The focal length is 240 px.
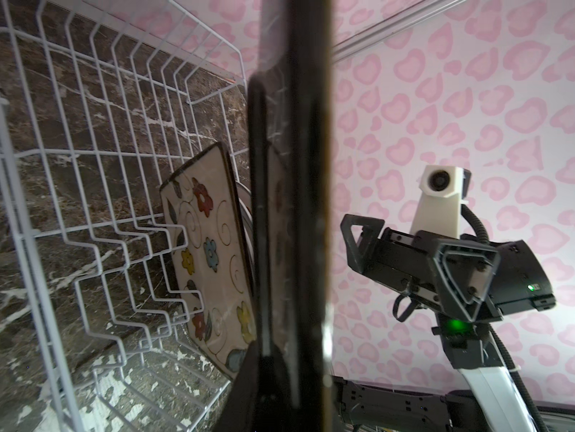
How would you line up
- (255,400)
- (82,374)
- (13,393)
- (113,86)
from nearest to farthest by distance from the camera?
(255,400), (13,393), (82,374), (113,86)

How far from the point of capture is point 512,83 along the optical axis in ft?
1.940

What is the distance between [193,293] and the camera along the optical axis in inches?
12.75

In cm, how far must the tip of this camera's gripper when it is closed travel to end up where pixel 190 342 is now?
35.0

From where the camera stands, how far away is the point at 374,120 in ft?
2.332

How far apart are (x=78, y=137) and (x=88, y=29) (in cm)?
14.9

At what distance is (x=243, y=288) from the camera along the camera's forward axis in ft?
0.717

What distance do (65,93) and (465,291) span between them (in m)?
0.467

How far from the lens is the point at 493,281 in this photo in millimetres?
280

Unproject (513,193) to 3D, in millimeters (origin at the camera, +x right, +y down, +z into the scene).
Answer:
(568, -52, 637)

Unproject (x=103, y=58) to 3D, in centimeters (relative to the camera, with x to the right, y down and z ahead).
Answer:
(-25.7, -20.6, 32.5)

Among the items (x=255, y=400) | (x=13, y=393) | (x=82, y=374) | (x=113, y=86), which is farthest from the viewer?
(x=113, y=86)

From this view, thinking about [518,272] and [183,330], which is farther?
[183,330]

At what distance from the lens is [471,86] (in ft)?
2.027

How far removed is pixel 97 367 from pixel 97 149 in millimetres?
242

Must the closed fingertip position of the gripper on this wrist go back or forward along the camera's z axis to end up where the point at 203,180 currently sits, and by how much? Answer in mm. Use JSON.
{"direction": "forward", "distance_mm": 135}

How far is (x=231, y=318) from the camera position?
248mm

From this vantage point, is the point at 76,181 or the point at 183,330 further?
the point at 183,330

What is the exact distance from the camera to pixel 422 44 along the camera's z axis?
2.076ft

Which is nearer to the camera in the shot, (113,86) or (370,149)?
(113,86)

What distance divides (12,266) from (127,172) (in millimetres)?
156

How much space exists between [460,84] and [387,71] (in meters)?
0.178

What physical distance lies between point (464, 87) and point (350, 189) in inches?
14.24

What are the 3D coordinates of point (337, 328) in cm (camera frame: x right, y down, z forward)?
(17.9, 38.3, 89.5)

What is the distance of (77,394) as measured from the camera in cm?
24.4

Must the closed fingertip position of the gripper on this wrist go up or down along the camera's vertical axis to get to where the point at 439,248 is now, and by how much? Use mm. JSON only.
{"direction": "up", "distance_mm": 26}

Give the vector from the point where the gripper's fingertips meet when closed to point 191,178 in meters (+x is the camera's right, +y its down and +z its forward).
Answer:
(-0.095, -0.087, 0.153)
